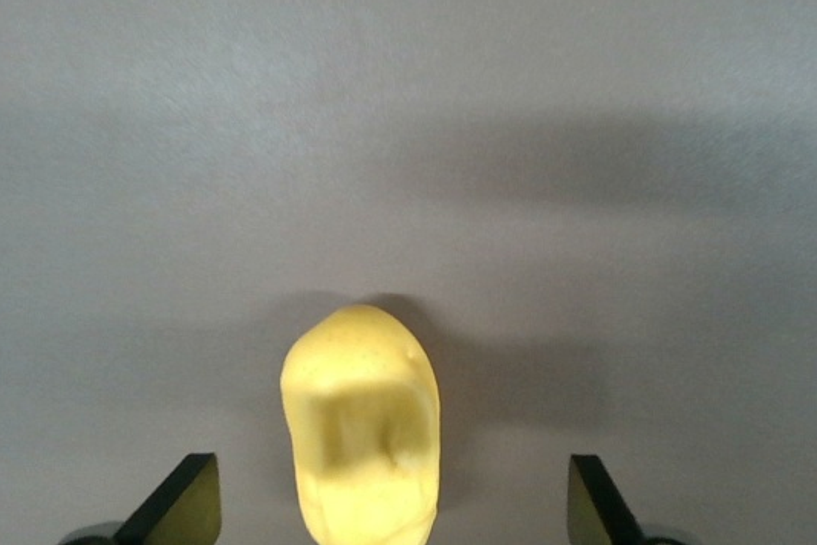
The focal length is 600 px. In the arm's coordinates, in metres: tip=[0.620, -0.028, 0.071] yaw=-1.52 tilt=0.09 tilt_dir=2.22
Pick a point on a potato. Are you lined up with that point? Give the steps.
Potato: pixel (361, 435)
Spot straight below the gripper: (403, 460)
Gap right in the picture ≈ -0.013 m
Gap up in the picture ≈ 0.009 m
Picture right, in the arm's axes = (cos(yaw), sin(yaw)) = (cos(-1.52), sin(-1.52)) = (0.051, -0.999)
Picture up, in the arm's axes = (-sin(yaw), cos(yaw)) = (0.999, 0.051)
Move = gap right * picture right + gap up * picture up = -0.013 * (0.051, -0.999) + 0.009 * (0.999, 0.051) = (0.008, 0.013) m
New position = tip + move = (0.620, -0.028) + (0.008, 0.013) = (0.628, -0.015) m
Distance to move = sqrt(0.008^2 + 0.013^2) = 0.015 m
Lined up (within 0.02 m)? 0.015 < 0.02, so yes
